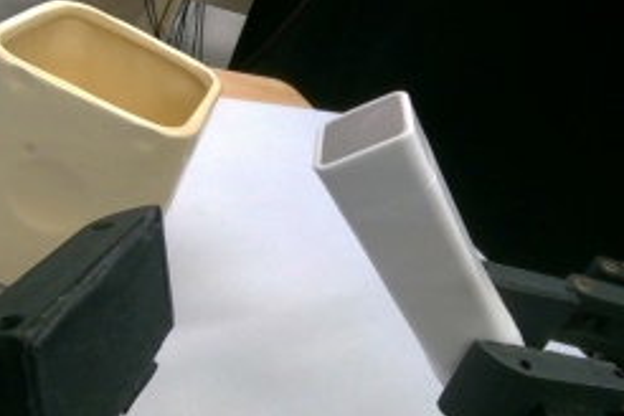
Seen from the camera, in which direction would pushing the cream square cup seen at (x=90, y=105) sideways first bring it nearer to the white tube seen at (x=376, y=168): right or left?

right

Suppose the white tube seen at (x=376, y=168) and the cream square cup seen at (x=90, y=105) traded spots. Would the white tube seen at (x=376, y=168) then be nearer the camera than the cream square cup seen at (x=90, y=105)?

no

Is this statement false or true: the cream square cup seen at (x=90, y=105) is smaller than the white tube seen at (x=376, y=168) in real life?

false

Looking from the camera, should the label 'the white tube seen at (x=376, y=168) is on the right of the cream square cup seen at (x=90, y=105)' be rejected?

no

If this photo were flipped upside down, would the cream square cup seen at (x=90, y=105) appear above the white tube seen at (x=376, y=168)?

no

